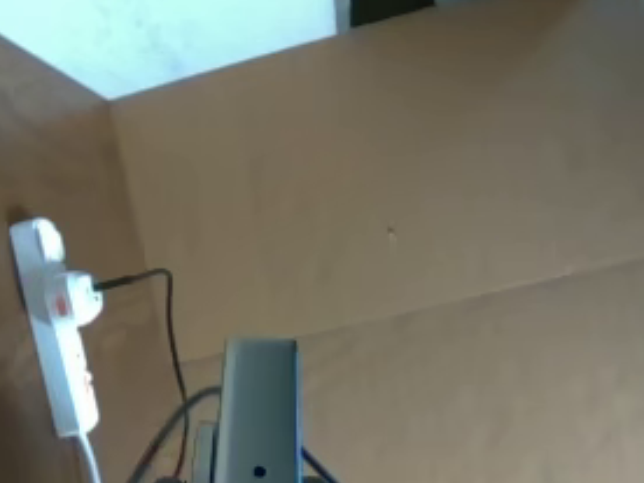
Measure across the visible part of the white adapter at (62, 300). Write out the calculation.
Physical size ≈ 20.6 cm
Edges: (43, 221), (94, 425)
Size in the image = √((94 - 43)² + (425 - 221)²) = 210 px
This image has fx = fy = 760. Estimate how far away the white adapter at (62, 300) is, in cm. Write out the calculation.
Depth = focal length · physical size / size in the image = 760 · 20.6 / 210 = 74.6 cm
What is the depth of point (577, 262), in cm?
104.2
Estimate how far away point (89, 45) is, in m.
0.92
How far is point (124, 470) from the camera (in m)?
0.87
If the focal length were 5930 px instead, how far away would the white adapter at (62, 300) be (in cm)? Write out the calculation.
Depth = focal length · physical size / size in the image = 5930 · 20.6 / 210 = 581.7 cm
